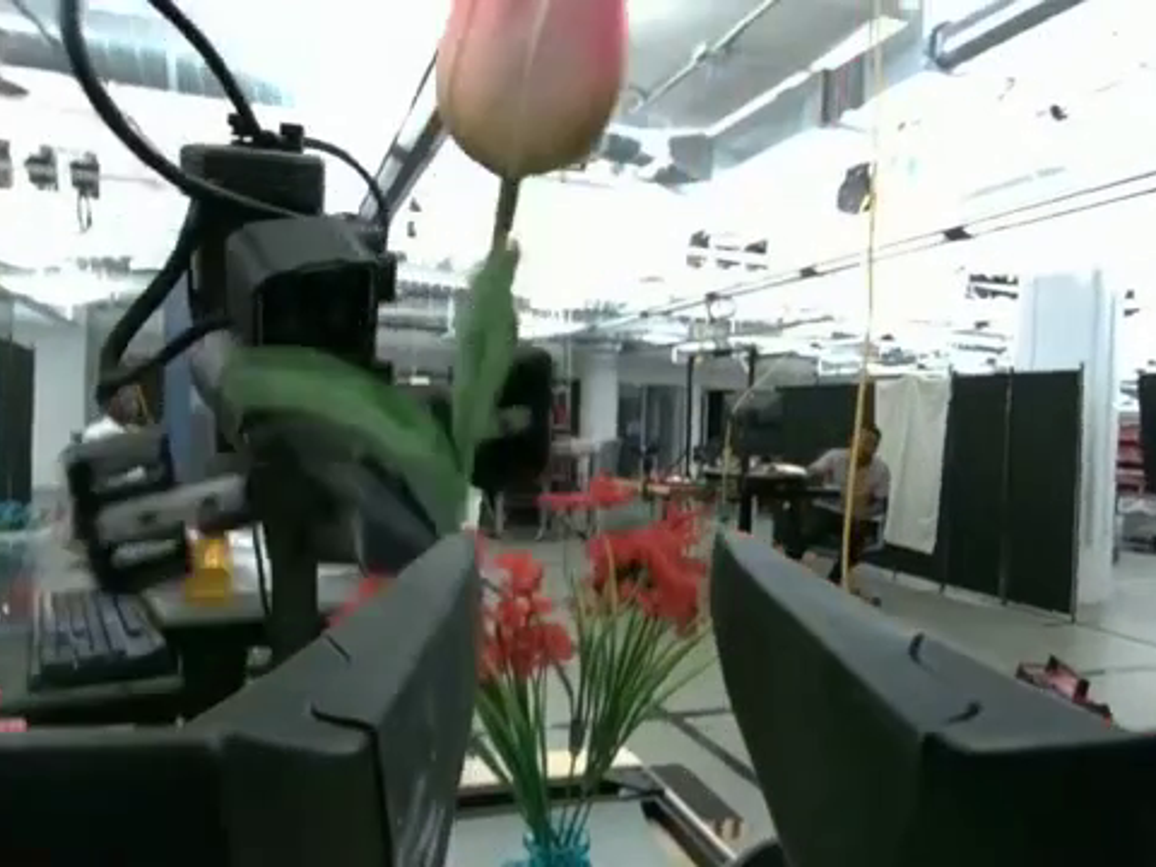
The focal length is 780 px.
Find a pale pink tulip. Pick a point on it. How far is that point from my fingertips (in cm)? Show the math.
Where the fingertips would meet: at (600, 571), depth ~ 10.9 cm
Pale pink tulip: at (531, 51), depth ~ 14.8 cm
Forward = object depth - fingertip depth = 14.8 - 10.9 = 3.9 cm
Right of the fingertips ~ -0.9 cm
Down from the fingertips ~ -9.2 cm
Distance = sqrt(forward**2 + right**2 + down**2) = sqrt(3.9**2 + (-0.9)**2 + (-9.2)**2) = 10.0 cm
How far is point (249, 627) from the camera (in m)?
1.062
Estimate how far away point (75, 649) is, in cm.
103.3
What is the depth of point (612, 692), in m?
0.528
